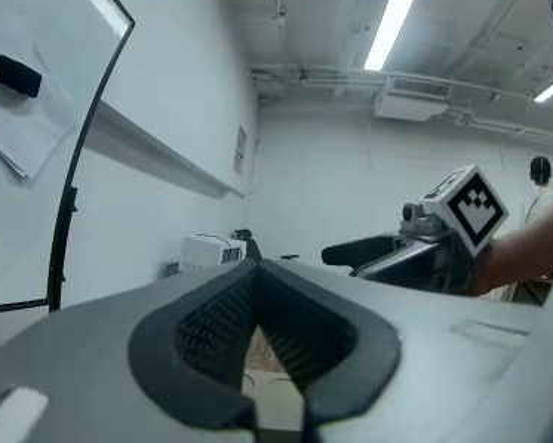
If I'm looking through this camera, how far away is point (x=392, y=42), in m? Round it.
1.49
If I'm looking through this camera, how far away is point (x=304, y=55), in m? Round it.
2.28
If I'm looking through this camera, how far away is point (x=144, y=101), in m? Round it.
0.81
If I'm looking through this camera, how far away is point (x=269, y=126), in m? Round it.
3.22
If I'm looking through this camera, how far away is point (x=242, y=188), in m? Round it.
2.89
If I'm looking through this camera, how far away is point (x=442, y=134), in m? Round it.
3.00
